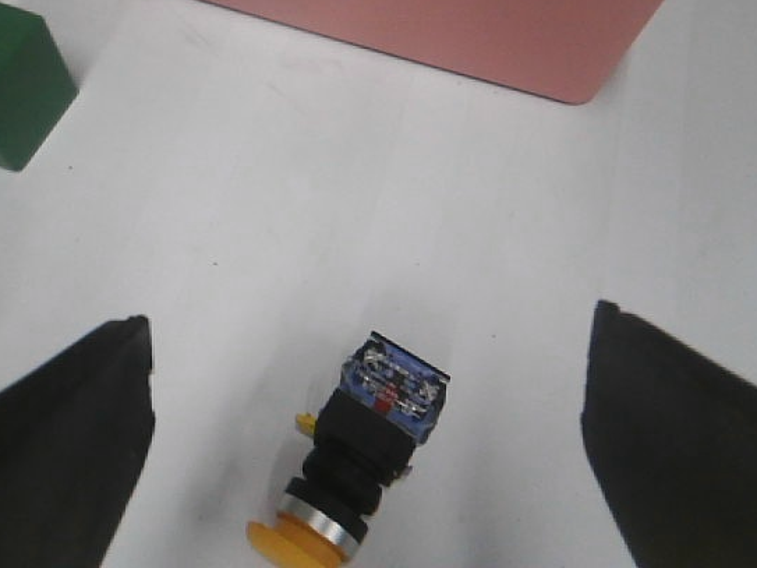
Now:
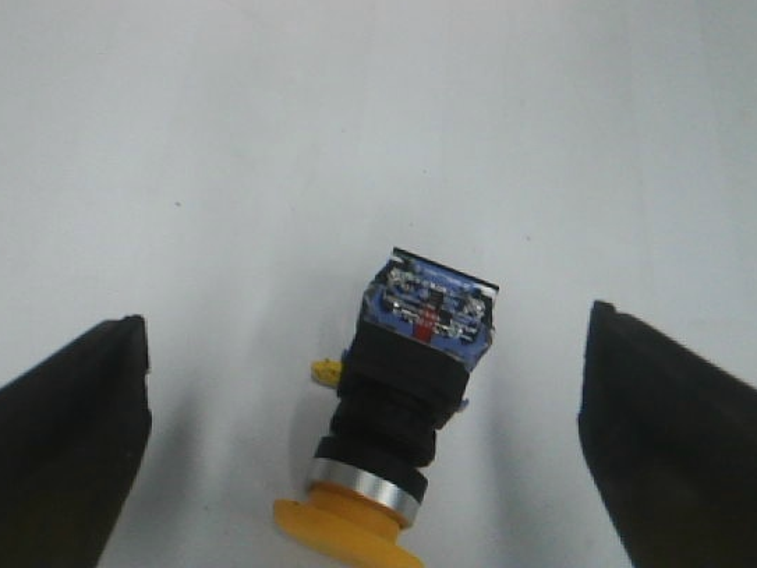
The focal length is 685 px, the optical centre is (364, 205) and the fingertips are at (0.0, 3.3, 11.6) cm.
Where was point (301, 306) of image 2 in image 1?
[298, 366]
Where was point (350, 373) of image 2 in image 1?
[321, 430]
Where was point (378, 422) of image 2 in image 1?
[335, 473]
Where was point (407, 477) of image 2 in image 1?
[351, 522]
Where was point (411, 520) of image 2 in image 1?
[351, 556]
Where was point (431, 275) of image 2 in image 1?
[398, 359]
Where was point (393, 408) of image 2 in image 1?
[349, 463]
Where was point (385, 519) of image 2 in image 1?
[330, 552]
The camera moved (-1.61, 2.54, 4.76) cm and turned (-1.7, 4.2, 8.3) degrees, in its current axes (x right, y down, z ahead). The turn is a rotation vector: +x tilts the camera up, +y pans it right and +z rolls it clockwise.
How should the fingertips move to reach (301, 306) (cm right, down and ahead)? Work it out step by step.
In image 1: (298, 366)
Lens distortion: small
Corrected for the turn = (298, 366) rotated by (1.7, -4.2, -8.3) degrees = (270, 357)
Disparity in y = 357 - 306 = 51 px
Pixels from centre = 357 - 205 = 152 px
Depth = (focal length · move down - pixels from centre · move ahead) / disparity = (685 · 2.54 - 152 · 4.76) / 51 = (1739.9 - 723.52) / 51 = 1016.38 / 51 = 19.9 cm
Right of the camera = (x - centre x) · depth / focal length = (301 - 364) · 19.9 / 685 = -1.8 cm
Down from the camera = (y - centre y) · depth / focal length = (306 - 205) · 19.9 / 685 = 2.9 cm
Offset = (right, down, depth) - fingertips = (-1.8, 2.9, 19.9) - (0.0, 3.3, 11.6) = (-1.8, -0.4, 8.3) cm
Is that point where the fingertips would close? no
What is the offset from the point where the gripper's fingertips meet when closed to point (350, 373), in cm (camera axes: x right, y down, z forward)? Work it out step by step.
In image 1: (321, 430)
Lens distortion: small
Corrected for the turn = (321, 430) rotated by (1.7, -4.2, -8.3) degrees = (303, 416)
Disparity in x = 303 - 350 = -47 px
Pixels from centre = 303 - 364 = -61 px
Depth = (focal length · move right - pixels from centre · move ahead) / disparity = (685 · (-1.61) - (-61) · 4.76) / (-47) = (-1102.85 - (-290.36)) / (-47) = -812.49 / (-47) = 17.3 cm
Right of the camera = (x - centre x) · depth / focal length = (350 - 364) · 17.3 / 685 = -0.4 cm
Down from the camera = (y - centre y) · depth / focal length = (373 - 205) · 17.3 / 685 = 4.2 cm
Offset = (right, down, depth) - fingertips = (-0.4, 4.2, 17.3) - (0.0, 3.3, 11.6) = (-0.4, 0.9, 5.7) cm
Is that point where the fingertips would close? no
